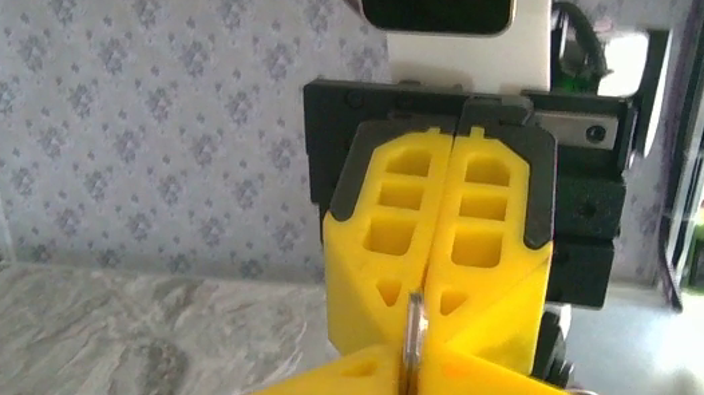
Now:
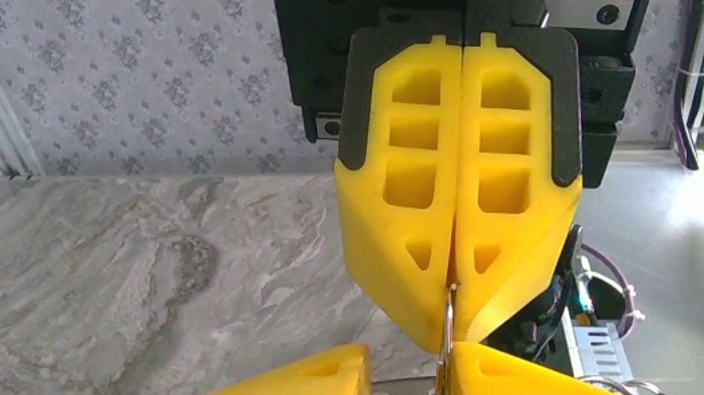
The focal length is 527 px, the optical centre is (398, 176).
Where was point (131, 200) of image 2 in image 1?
[103, 295]
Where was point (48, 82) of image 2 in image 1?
[41, 167]
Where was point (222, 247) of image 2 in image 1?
[193, 355]
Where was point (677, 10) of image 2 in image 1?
[660, 156]
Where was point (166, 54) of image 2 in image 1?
[165, 151]
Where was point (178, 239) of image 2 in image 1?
[147, 342]
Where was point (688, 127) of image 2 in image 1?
[672, 268]
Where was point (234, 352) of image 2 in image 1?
out of view
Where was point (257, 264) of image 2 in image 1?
[228, 377]
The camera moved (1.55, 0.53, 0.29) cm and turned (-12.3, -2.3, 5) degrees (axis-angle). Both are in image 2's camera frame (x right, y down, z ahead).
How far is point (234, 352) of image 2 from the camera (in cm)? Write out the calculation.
Match in image 1: out of view, so can't triangulate
Depth ≈ 49.1 cm
